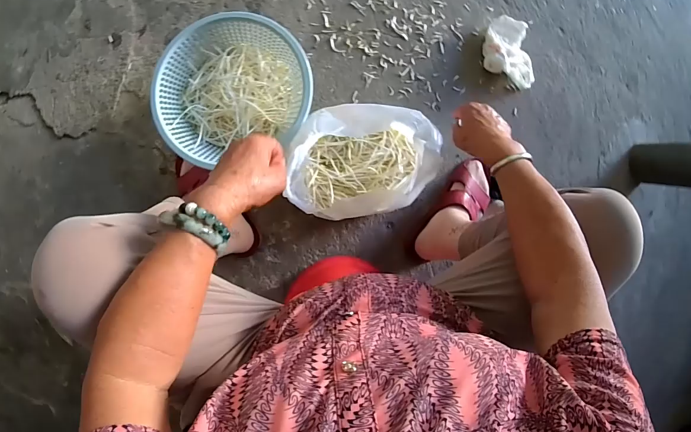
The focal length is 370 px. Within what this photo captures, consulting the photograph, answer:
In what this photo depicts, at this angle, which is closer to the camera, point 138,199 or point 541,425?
point 541,425

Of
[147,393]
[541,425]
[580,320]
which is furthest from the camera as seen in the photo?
[580,320]

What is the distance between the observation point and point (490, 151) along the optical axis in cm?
44.0

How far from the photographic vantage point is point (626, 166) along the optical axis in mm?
871

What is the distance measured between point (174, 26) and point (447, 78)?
0.60 meters

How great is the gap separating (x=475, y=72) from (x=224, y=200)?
0.66m

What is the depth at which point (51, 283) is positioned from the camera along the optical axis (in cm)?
24.4

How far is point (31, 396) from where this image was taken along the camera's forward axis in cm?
80.3

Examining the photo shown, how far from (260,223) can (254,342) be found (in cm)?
37.3

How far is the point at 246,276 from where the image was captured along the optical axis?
2.403 ft

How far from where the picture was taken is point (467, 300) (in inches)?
16.05

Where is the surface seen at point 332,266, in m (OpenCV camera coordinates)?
(-0.023, 0.097, 0.700)

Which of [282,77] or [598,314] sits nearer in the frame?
[598,314]

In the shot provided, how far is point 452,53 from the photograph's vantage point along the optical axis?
725 millimetres

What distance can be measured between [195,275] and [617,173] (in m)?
1.13

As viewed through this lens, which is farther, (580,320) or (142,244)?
(142,244)

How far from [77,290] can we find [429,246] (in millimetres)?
594

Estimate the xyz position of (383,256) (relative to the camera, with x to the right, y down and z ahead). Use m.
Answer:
(0.082, 0.086, 0.773)

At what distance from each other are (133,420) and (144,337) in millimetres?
72

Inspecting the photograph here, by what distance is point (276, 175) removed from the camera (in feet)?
1.22

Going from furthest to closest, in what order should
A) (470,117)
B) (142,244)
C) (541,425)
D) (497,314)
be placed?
(470,117), (497,314), (142,244), (541,425)

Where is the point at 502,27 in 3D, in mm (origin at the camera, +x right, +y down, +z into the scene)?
(380, -419, 701)

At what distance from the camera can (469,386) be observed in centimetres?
22.5
